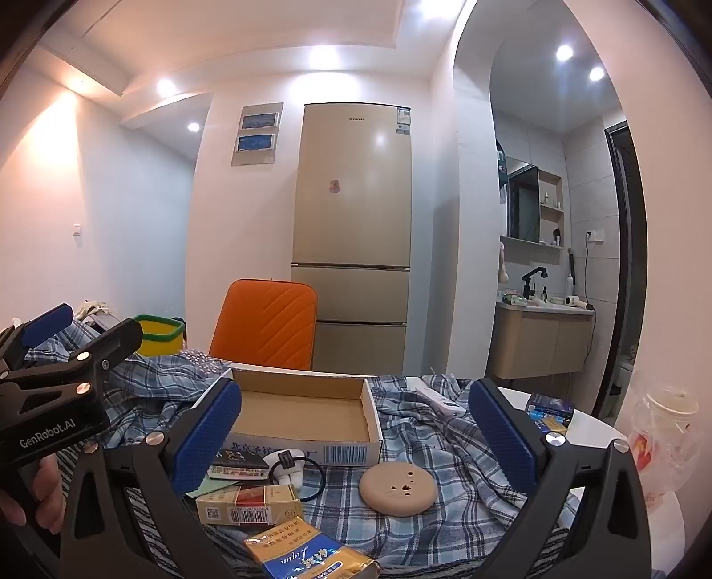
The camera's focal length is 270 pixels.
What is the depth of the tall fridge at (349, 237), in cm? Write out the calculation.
True size ≈ 50.3 cm
Opposite edges: (294, 234), (410, 241)
Apparent size = √((410 - 294)² + (241 - 234)²) = 116 px
Distance = focal length · true size / apparent size = 270 · 50.3 / 116 = 117.1 cm
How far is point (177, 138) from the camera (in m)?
2.18
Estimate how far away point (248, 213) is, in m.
1.61
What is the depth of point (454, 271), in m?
1.28
